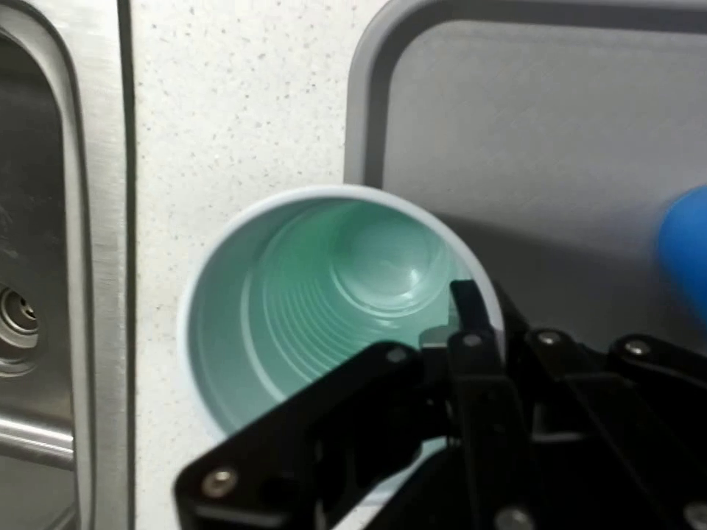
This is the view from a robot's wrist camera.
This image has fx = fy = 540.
Given 500 mm, is pixel (x=315, y=49) nearer the camera than that? Return a boolean.
Answer: true
Find the distance between pixel (x=62, y=402) and the camera. Answer in a sentence.
Answer: That's 561 mm.
Between pixel (x=151, y=481) and pixel (x=345, y=32), which is nearer the lens? Answer in a sentence.
Answer: Pixel (x=345, y=32) is nearer the lens.
Which of these two is further from the camera: pixel (x=43, y=135), pixel (x=481, y=48)? Tell me briefly.
Answer: Pixel (x=43, y=135), I'd say.
What's the length of the vector from pixel (x=345, y=32) to pixel (x=481, y=48)? Tell me briefly.
Answer: Just about 72 mm.
Could you check if pixel (x=502, y=91) is closer to the camera than 600 mm? Return a boolean.
Answer: true
Next, the distance between pixel (x=151, y=481) and pixel (x=62, y=402). Answer in a sentence.
Answer: That's roughly 208 mm.
